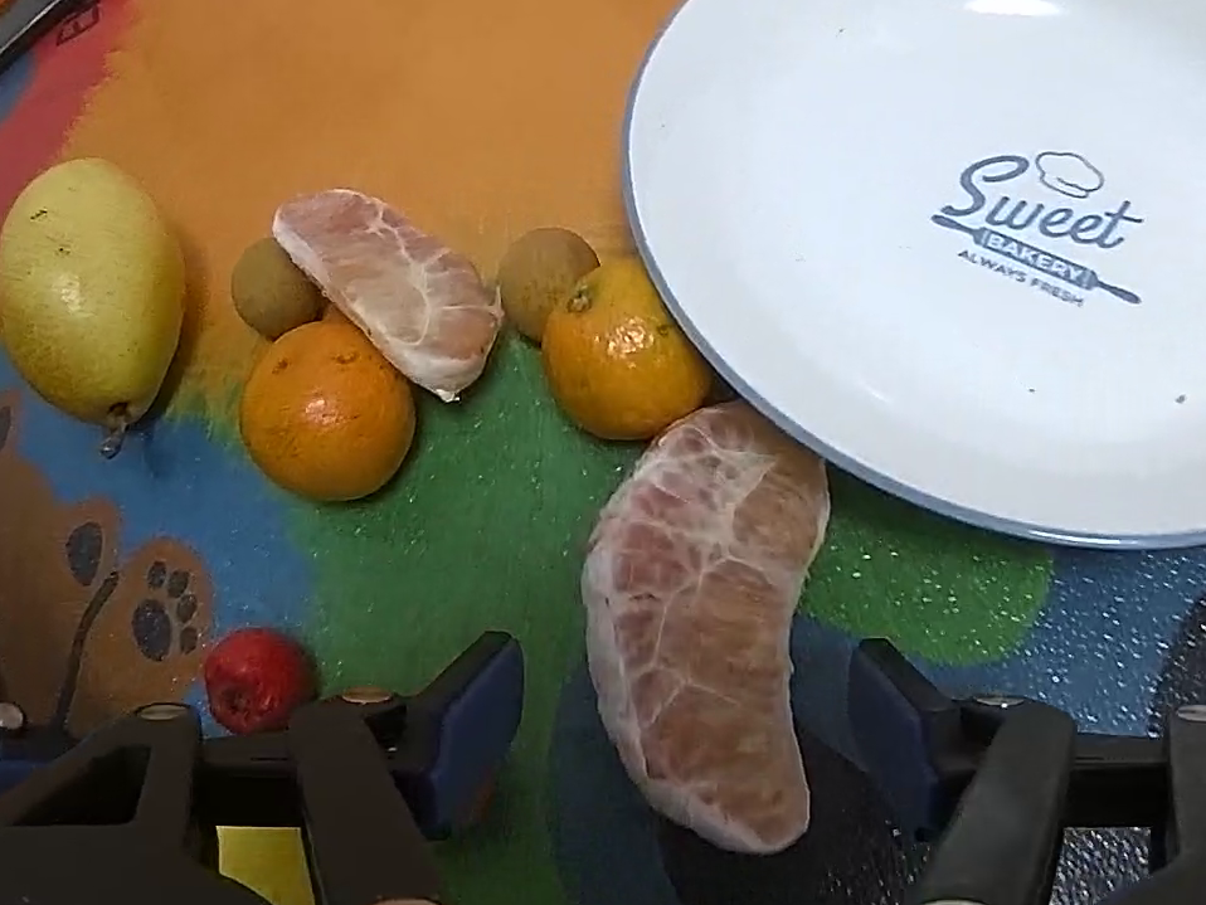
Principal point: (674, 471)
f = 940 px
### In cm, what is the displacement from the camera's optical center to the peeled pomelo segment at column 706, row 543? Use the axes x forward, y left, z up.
(18.4, -0.5, -2.3)

